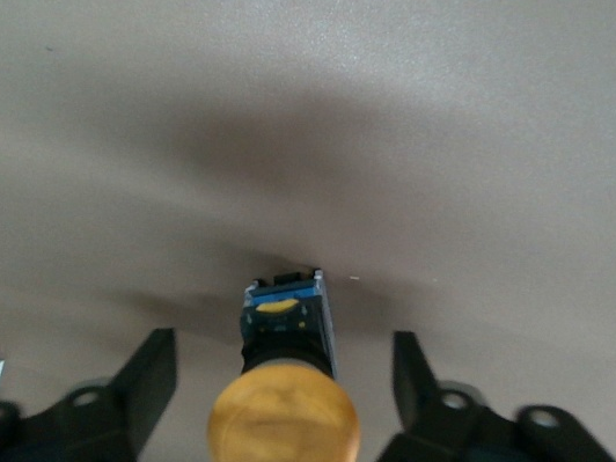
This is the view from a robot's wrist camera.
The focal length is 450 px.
From the viewpoint of this photo, the yellow button at (285, 410) is 108 mm away.
